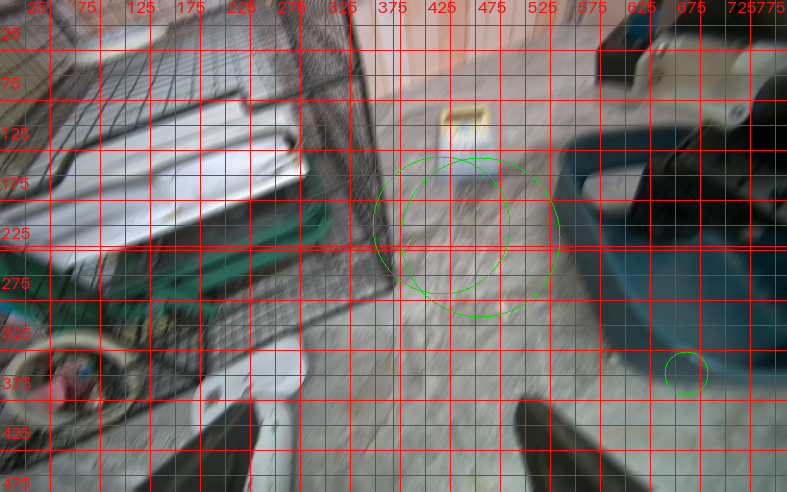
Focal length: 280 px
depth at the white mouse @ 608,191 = 30.8 cm
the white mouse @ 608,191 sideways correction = Right: 24.8 cm
